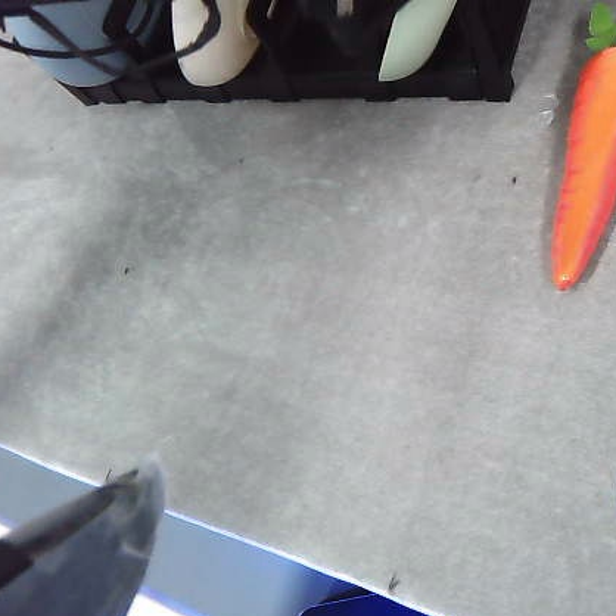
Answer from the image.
Question: Give the along-axis distance from the fingertip plane to the rack seen at <296, 52>.
Answer: 16.5 in

Question: Is the rack seen at <296, 52> on the gripper's right or left side?
Answer: Left

Question: How far is the rack seen at <296, 52> displaced vertically from the end effector's aim, in the end effector frame?
Answer: 3.9 in up

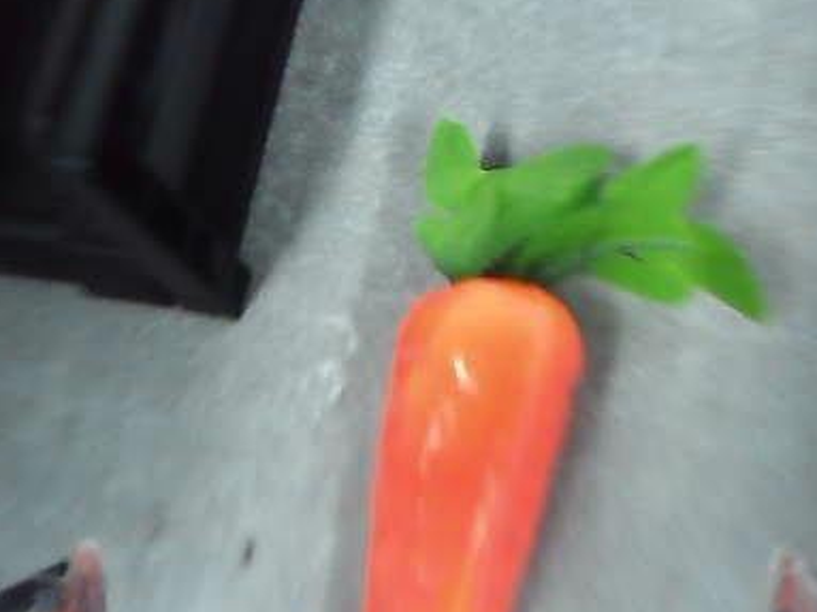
Question: Give the along-axis distance from the fingertip plane to the carrot seen at <459, 461>.
Answer: 2.5 in

